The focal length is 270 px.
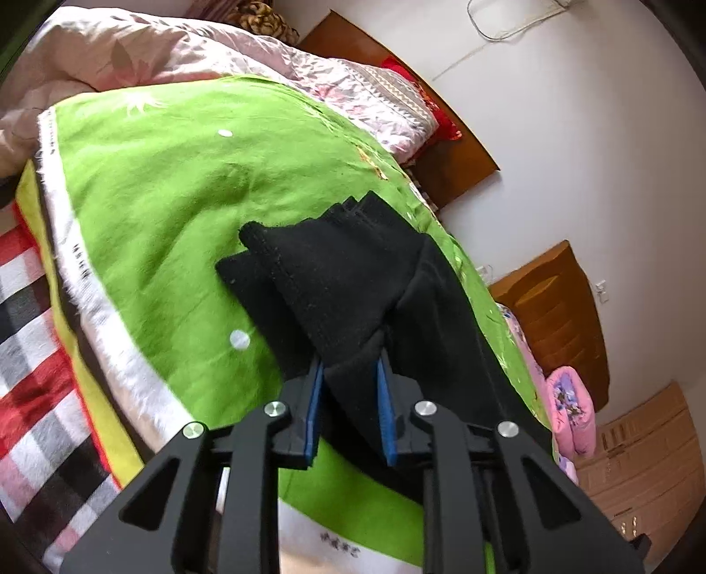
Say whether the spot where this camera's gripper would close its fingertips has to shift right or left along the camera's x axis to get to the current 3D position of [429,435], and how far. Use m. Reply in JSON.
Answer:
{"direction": "right", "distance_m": 0.023}

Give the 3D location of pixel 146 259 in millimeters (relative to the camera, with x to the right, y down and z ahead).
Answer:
(-97, -15, 102)

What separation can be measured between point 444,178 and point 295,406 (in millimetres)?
1602

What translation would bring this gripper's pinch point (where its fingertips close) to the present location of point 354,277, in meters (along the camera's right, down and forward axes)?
(0.002, -0.042, 0.013)

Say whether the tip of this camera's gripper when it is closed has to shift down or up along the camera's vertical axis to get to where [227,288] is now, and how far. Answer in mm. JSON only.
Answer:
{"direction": "up", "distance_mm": 36}

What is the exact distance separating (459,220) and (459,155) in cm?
40.3

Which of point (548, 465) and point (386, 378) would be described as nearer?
point (548, 465)

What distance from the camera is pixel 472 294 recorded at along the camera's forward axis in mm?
436

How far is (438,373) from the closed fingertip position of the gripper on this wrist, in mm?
74

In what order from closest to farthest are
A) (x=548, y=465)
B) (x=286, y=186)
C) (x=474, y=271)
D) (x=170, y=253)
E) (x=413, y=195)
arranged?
(x=548, y=465) → (x=170, y=253) → (x=286, y=186) → (x=413, y=195) → (x=474, y=271)

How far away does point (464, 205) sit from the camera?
4.879ft

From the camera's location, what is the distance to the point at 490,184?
1.370 m

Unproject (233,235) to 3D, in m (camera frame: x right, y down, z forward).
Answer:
(-0.064, -0.031, 0.136)

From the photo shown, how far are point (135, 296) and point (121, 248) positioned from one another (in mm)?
28

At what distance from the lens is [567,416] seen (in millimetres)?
1173

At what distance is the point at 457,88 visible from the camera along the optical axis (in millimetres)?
1154

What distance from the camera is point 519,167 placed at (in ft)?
4.108

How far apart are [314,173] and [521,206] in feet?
5.291

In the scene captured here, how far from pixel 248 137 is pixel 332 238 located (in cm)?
11.1

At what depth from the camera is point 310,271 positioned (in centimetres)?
12.6

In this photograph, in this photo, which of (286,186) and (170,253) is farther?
(286,186)

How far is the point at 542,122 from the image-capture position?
105.4 cm

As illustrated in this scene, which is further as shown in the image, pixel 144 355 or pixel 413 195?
pixel 413 195

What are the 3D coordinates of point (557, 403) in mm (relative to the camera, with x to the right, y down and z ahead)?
(1352, 731, 1306)

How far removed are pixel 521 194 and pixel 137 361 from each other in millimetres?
1763

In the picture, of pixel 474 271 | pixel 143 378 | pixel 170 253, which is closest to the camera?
pixel 143 378

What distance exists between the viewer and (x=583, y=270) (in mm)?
1343
